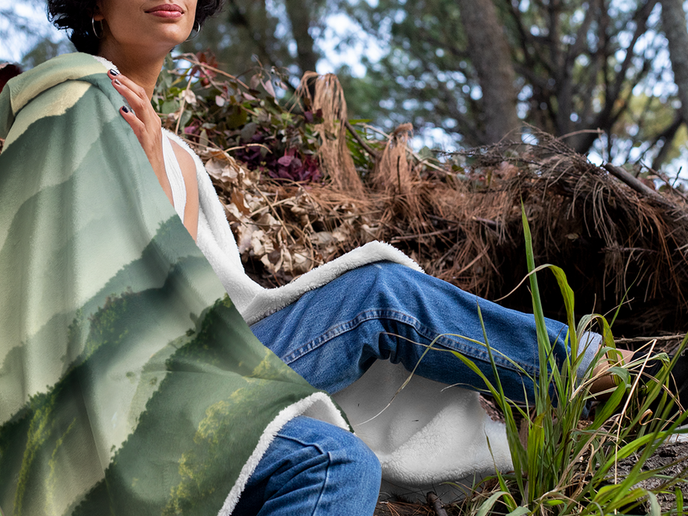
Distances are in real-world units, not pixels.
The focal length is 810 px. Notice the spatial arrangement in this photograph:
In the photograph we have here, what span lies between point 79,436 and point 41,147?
1.93 ft

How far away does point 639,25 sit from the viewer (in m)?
8.45

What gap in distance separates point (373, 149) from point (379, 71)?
21.1 feet

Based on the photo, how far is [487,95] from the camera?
5803mm

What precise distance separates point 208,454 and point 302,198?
1.84 metres

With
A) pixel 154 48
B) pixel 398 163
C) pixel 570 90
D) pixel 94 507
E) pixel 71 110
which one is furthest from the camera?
pixel 570 90

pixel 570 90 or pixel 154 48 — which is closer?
pixel 154 48

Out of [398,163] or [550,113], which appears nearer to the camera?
[398,163]

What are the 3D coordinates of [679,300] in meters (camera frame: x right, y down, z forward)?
(1.11, 0.14, 2.67)

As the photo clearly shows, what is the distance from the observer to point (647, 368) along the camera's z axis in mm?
1917

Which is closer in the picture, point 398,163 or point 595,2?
point 398,163

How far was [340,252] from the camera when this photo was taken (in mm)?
3025

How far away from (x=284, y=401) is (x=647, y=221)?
1675 millimetres

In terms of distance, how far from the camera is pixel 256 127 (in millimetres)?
3526

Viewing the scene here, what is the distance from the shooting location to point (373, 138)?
13.4 ft

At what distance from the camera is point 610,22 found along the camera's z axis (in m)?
9.29

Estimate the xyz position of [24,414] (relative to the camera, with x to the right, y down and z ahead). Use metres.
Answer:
(-0.57, 0.28, 1.44)

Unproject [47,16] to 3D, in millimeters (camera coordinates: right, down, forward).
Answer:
(-820, -668, 2222)

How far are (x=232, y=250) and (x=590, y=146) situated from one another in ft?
19.6

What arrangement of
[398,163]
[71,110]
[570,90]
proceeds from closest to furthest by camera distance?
[71,110] → [398,163] → [570,90]

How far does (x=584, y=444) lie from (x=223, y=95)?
2.57 metres

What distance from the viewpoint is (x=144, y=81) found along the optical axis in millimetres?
2084

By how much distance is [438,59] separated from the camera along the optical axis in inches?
367
